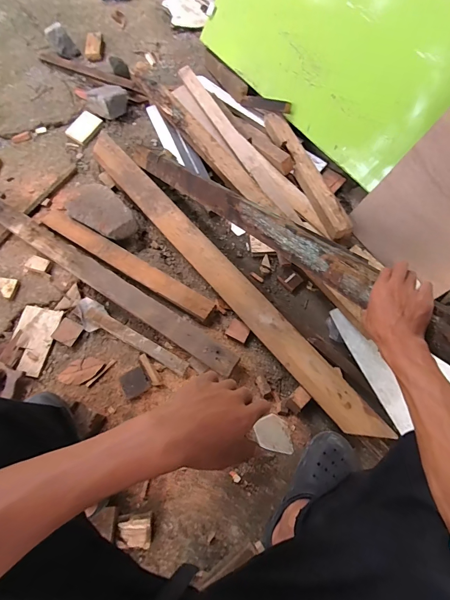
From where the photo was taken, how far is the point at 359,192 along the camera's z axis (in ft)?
3.447

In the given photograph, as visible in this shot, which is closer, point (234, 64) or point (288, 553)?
point (288, 553)

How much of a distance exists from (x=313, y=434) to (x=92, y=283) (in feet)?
2.242

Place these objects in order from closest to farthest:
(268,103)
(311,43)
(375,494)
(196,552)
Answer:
(375,494) → (196,552) → (311,43) → (268,103)

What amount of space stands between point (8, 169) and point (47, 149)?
0.461ft

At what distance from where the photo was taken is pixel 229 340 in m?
0.900

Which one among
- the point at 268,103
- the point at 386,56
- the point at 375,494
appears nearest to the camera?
the point at 375,494

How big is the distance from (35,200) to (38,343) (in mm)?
479

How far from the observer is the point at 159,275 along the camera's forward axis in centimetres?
92.7

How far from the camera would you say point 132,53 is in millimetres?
1429

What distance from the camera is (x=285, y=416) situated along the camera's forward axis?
821 millimetres

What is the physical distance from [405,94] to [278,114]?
1.253ft

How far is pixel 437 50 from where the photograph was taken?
81.4cm

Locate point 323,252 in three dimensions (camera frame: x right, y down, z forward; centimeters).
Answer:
(17.5, -8.5, 59.1)

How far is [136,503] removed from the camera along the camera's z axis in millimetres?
764

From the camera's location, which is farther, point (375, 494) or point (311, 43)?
point (311, 43)

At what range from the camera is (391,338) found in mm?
444

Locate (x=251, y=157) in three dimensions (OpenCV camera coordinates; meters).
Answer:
(0.083, -0.439, 1.037)

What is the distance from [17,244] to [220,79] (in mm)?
934

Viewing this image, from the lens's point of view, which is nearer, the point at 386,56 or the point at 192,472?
the point at 192,472

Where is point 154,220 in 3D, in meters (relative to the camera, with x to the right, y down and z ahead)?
(-0.210, -0.237, 1.024)

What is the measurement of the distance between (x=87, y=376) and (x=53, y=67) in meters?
1.255

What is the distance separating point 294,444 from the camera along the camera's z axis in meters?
0.801
